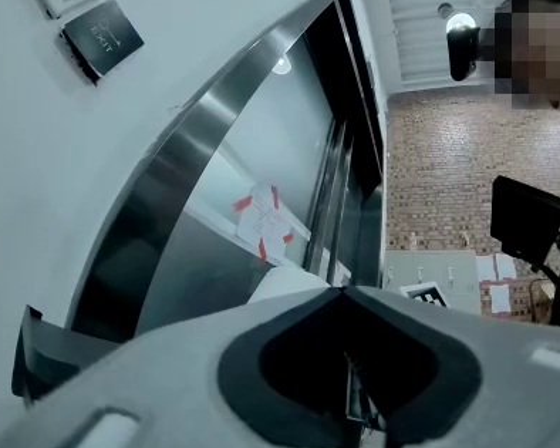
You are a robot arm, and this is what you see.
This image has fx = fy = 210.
Of the two, the spot at pixel column 294, row 131 and the spot at pixel column 486, row 184, which one is farther back? Answer: spot at pixel column 486, row 184
How much further from the camera does the spot at pixel column 421, row 121 appear to be than the spot at pixel column 368, row 242, in metres? Number only. Answer: 0.97
Has the spot at pixel column 427, row 229 got more than 5m of space between it and the camera? Answer yes or no. Answer: no
quick q: the spot at pixel column 442, row 135 under 2m from the cam? Answer yes or no. Answer: no
Depth estimate for the spot at pixel column 432, row 162, please. Report lengths in metres. Number only. Answer: 2.48
